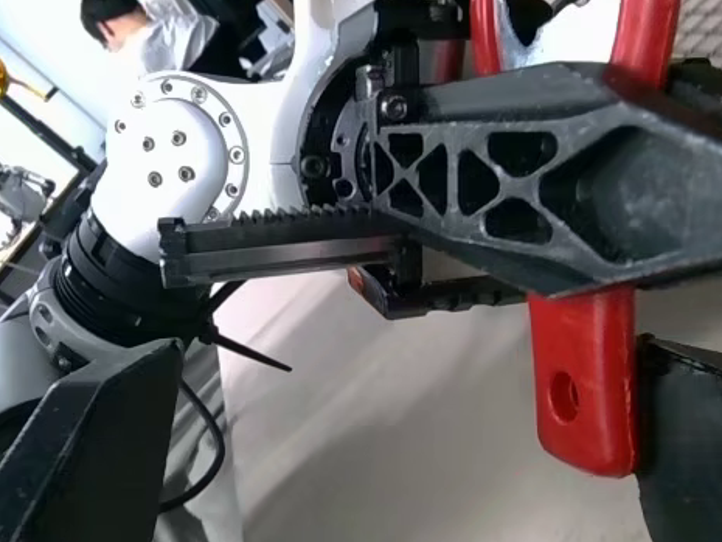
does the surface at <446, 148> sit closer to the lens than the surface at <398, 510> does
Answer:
yes
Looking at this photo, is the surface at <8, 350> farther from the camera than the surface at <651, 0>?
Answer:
yes
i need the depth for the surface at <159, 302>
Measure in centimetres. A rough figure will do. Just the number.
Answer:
24
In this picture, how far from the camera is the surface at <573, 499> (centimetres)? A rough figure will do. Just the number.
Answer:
17
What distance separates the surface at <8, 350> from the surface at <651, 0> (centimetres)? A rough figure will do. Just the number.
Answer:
27
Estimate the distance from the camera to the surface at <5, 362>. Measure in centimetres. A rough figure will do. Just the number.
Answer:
25
